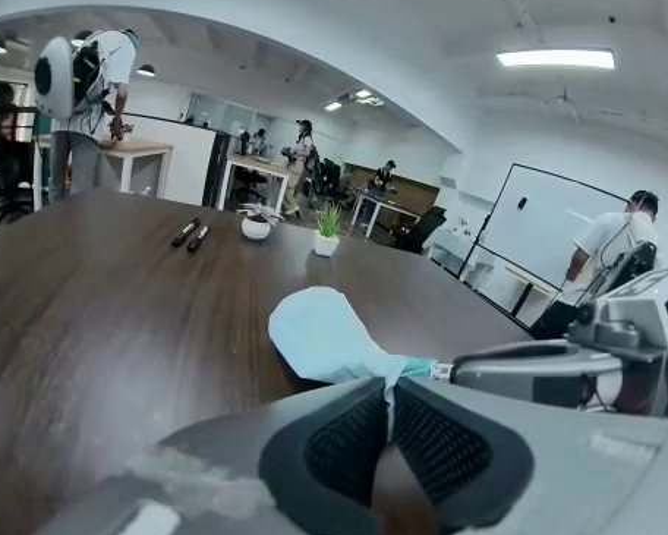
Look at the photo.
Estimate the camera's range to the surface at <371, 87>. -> around 215.5 centimeters
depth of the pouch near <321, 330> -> around 23.2 centimeters
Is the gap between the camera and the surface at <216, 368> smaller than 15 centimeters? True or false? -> false
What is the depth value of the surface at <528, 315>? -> around 203.1 centimeters
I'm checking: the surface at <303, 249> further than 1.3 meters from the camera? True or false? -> false
